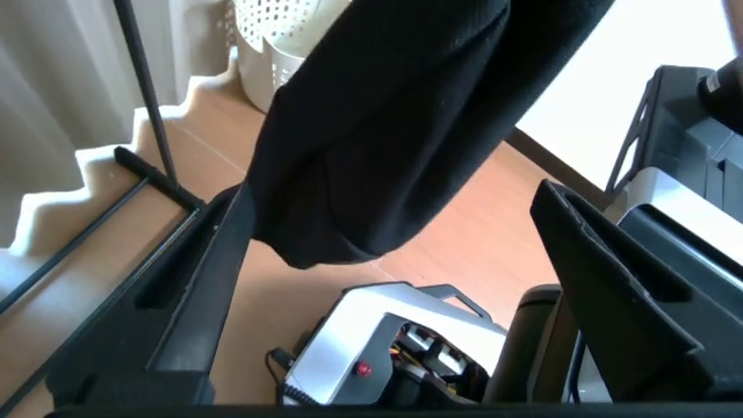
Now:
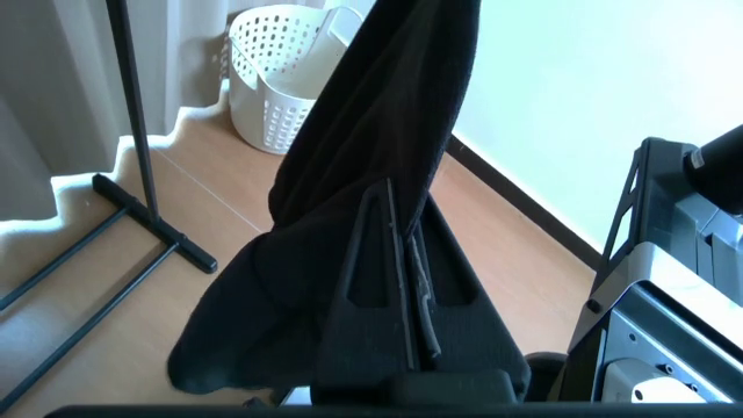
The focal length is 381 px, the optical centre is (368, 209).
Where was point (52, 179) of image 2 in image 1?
[77, 152]
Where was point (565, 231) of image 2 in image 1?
[587, 185]
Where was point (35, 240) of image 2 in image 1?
[67, 211]
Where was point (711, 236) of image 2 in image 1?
[724, 162]
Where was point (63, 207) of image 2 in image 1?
[89, 179]
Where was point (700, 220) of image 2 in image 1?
[713, 145]
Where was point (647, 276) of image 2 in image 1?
[648, 200]
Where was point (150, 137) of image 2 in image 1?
[163, 107]
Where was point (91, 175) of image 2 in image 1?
[112, 148]
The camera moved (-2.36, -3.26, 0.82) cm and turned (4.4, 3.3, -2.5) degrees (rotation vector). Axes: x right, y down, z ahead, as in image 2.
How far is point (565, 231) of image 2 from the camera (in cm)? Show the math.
Match in image 1: (587, 185)
Lens distortion: small
With the camera's turn undone = (587, 185) rotated by (-4.4, -3.3, 2.5) degrees = (559, 223)
Disparity in y = 223 - 231 = -8 px, too small to triangulate
Depth ≈ 159.4 cm
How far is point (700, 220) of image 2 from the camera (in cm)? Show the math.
Match in image 1: (713, 145)
Lens distortion: small
With the camera's turn undone = (713, 145) rotated by (-4.4, -3.3, 2.5) degrees = (674, 191)
Disparity in y = 191 - 220 = -29 px
Pixels from centre = 191 - 209 = -18 px
Depth = (focal length * move down - pixels from centre * move ahead) / disparity = (381 * (-3.26) - (-18) * 0.82) / (-29) = (-1242.06 - (-14.76)) / (-29) = -1227.3 / (-29) = 42.3 cm
